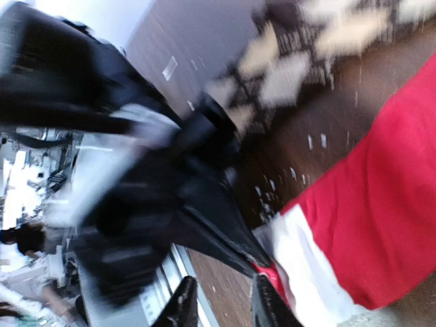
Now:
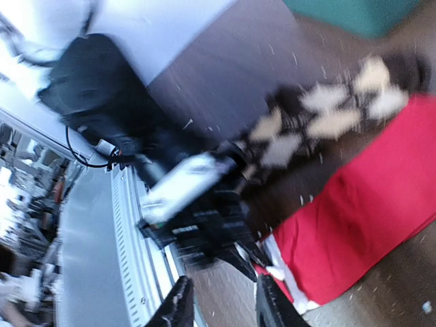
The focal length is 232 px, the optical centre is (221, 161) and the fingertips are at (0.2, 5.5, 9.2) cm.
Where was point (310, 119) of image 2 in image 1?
[316, 32]
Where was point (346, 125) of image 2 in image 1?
[370, 33]
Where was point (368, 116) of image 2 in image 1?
[397, 18]
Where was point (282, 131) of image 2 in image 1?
[281, 55]
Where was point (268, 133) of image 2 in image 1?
[263, 60]
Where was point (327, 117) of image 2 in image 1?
[340, 25]
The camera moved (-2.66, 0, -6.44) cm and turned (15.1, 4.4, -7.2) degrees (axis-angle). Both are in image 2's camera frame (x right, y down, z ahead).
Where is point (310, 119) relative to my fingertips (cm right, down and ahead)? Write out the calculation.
Match in image 1: (316, 32)
Lens distortion: too large to triangulate
Depth ≈ 22.7 cm
Right of the camera ≈ 9.3 cm
Down from the camera ≈ -4.4 cm
Offset = (right, down, depth) - fingertips = (9.3, -4.4, 22.7) - (0.2, 5.5, 9.2) = (9.1, -9.9, 13.5) cm
Between the fingers? no
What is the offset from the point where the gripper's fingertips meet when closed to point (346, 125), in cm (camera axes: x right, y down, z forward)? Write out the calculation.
Match in image 1: (370, 33)
Lens distortion: too large to triangulate
Depth ≈ 19.5 cm
Right of the camera ≈ 11.8 cm
Down from the camera ≈ -3.4 cm
Offset = (right, down, depth) - fingertips = (11.8, -3.4, 19.5) - (0.2, 5.5, 9.2) = (11.6, -8.9, 10.3) cm
Between the fingers? no
